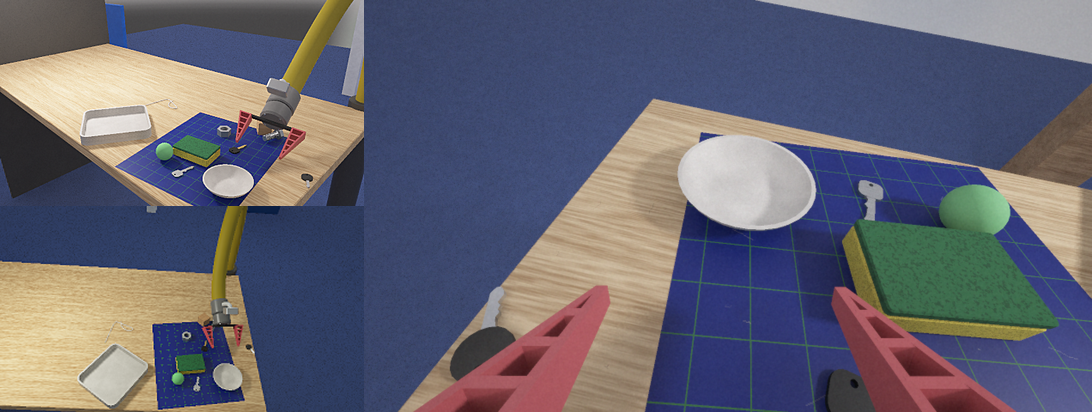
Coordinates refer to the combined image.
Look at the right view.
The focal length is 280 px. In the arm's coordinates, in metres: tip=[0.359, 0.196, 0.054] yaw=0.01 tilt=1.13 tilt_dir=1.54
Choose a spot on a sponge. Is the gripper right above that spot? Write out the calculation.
Sponge: at (944, 281)
Going straight down, the gripper lands at: (713, 330)
Gap right in the image ≈ 0.126 m
Gap up in the image ≈ 0.023 m
Image right, in the arm's axes = (cos(yaw), sin(yaw)) = (cos(0.01), sin(0.01)) = (1.000, 0.010)
Image up, in the arm's axes = (-sin(yaw), cos(yaw)) = (-0.010, 1.000)
Move = gap right × image right + gap up × image up = 0.126 × (1.000, 0.010) + 0.023 × (-0.010, 1.000) = (0.126, 0.024) m
Target = tip + move = (0.359, 0.196) + (0.126, 0.024) = (0.485, 0.220) m
Length of the move = √(0.126² + 0.024²) = 0.128 m
Lined up (within 0.02 m)? 0.128 ≥ 0.02, so no
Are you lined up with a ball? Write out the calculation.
Ball: at (974, 209)
Going straight down, the gripper lands at: (713, 330)
Gap right in the image ≈ 0.175 m
Gap up in the image ≈ 0.076 m
Image right, in the arm's axes = (cos(yaw), sin(yaw)) = (cos(0.01), sin(0.01)) = (1.000, 0.010)
Image up, in the arm's axes = (-sin(yaw), cos(yaw)) = (-0.010, 1.000)
Move = gap right × image right + gap up × image up = 0.175 × (1.000, 0.010) + 0.076 × (-0.010, 1.000) = (0.174, 0.078) m
Target = tip + move = (0.359, 0.196) + (0.174, 0.078) = (0.533, 0.274) m
Length of the move = √(0.174² + 0.078²) = 0.191 m
Lined up (within 0.02 m)? 0.191 ≥ 0.02, so no
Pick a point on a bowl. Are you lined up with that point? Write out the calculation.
Bowl: at (746, 182)
Going straight down, the gripper lands at: (713, 330)
Gap right in the image ≈ 0.022 m
Gap up in the image ≈ 0.115 m
Image right, in the arm's axes = (cos(yaw), sin(yaw)) = (cos(0.01), sin(0.01)) = (1.000, 0.010)
Image up, in the arm's axes = (-sin(yaw), cos(yaw)) = (-0.010, 1.000)
Move = gap right × image right + gap up × image up = 0.022 × (1.000, 0.010) + 0.115 × (-0.010, 1.000) = (0.021, 0.115) m
Target = tip + move = (0.359, 0.196) + (0.021, 0.115) = (0.380, 0.311) m
Length of the move = √(0.021² + 0.115²) = 0.117 m
Lined up (within 0.02 m)? 0.117 ≥ 0.02, so no
